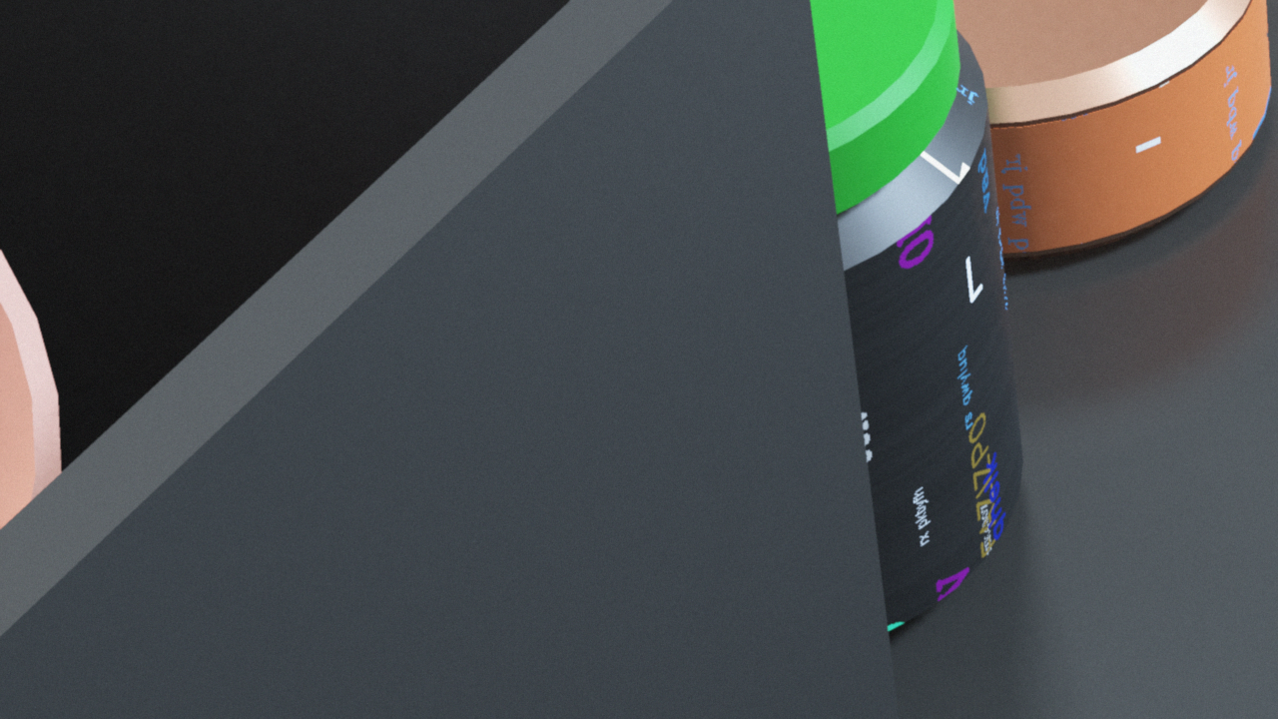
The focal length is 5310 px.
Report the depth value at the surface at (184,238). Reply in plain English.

It's roughly 74.4 cm from the lens.

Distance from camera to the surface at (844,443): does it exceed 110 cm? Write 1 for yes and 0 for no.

0

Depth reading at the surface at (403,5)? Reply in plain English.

The camera is 68.4 cm from the surface at (403,5).

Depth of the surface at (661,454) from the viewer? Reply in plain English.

Approximately 65.7 cm.

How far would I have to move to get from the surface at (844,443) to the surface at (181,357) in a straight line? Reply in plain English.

~11.5 cm

